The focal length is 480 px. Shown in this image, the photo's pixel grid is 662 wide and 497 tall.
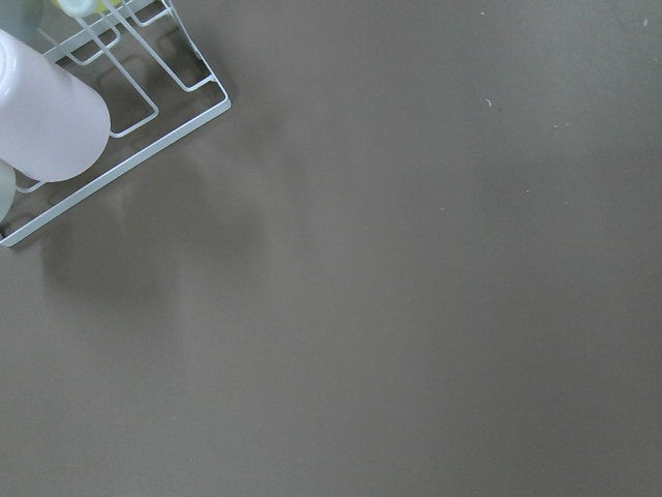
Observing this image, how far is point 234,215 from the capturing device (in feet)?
1.34

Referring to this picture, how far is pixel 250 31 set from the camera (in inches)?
17.10

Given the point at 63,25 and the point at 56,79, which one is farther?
the point at 63,25

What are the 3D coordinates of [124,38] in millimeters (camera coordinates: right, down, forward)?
(-187, -192, 434)

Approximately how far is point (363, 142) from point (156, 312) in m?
0.23

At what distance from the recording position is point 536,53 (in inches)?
16.73

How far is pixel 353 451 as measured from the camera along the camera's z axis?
1.240 ft

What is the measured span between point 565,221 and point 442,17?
211mm

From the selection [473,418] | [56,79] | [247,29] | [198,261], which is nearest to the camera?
[56,79]

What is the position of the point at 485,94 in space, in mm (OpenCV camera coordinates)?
(134, -137, 420)

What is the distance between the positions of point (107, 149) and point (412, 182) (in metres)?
0.27

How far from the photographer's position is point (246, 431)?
382 mm

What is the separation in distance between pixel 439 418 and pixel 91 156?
0.32m

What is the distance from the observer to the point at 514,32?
0.43 meters

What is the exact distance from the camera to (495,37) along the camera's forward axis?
428 mm

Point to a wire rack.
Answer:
[113,174]

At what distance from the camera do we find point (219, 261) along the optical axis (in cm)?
40.3

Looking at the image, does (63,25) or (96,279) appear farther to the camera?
(63,25)
